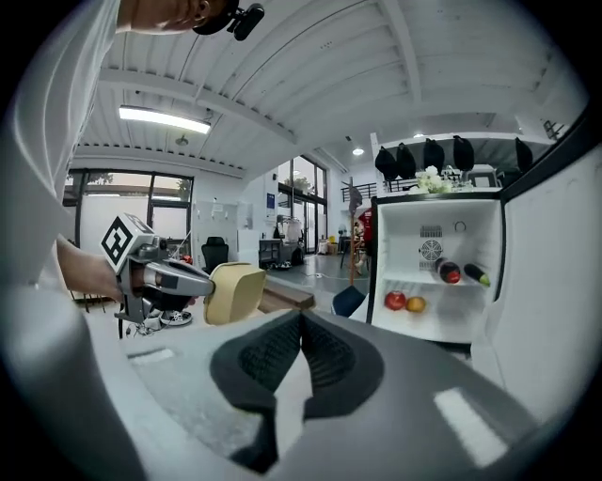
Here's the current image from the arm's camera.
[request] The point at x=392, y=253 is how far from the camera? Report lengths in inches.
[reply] 22.0
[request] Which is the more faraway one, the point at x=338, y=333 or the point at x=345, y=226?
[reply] point at x=345, y=226
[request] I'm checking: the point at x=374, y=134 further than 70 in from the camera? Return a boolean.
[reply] false
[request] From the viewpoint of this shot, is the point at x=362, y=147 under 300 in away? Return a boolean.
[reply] true
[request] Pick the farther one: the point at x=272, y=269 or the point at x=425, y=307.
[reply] point at x=272, y=269
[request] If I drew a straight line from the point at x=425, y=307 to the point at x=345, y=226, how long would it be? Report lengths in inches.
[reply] 234.7
